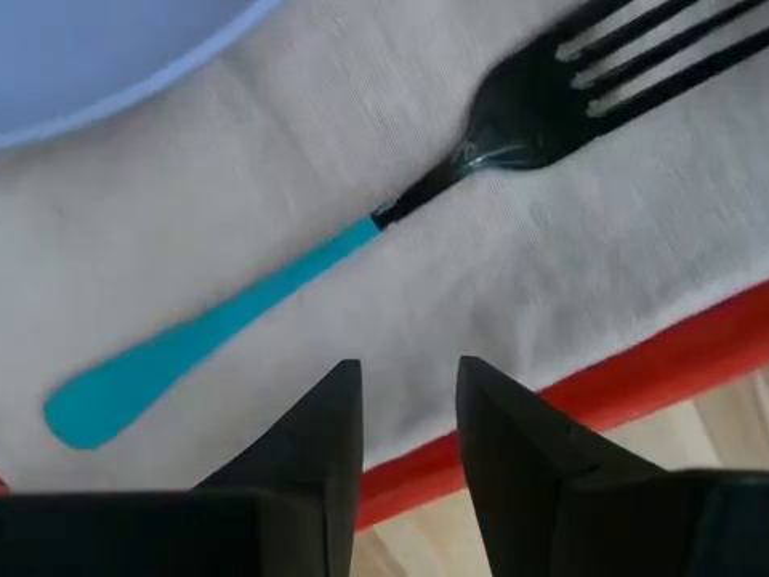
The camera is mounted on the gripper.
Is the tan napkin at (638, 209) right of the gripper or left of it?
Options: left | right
right
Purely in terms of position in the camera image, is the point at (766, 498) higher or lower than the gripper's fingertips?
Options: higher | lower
lower
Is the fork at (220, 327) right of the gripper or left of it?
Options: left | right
left
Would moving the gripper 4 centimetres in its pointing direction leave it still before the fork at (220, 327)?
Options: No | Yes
No
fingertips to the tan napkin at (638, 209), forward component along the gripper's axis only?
2.2 centimetres
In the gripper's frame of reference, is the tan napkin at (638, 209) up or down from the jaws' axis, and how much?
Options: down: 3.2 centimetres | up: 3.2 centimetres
up: 3.2 centimetres
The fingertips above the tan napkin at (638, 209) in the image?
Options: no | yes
no
